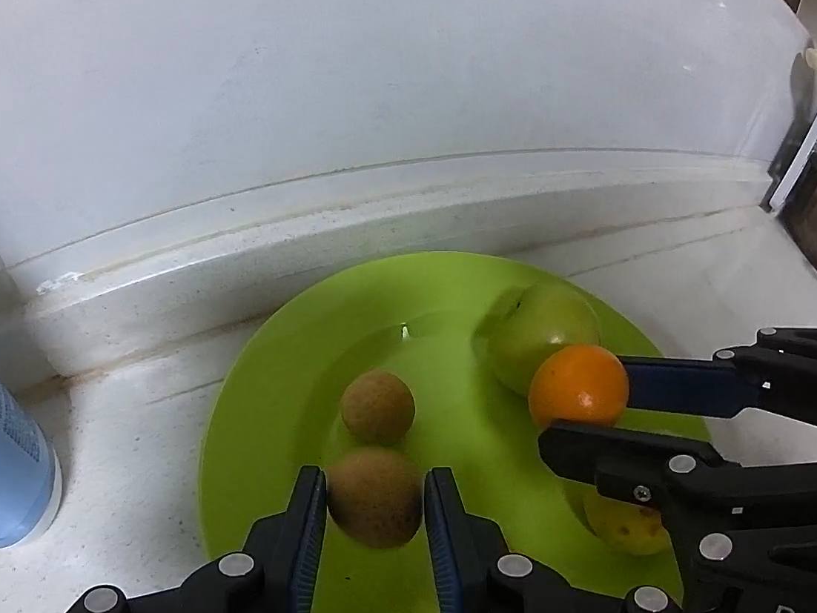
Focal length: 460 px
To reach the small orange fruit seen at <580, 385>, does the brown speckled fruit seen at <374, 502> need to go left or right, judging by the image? right
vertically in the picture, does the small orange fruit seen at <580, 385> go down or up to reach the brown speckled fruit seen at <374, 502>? down
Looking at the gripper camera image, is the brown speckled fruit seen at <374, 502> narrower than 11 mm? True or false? false
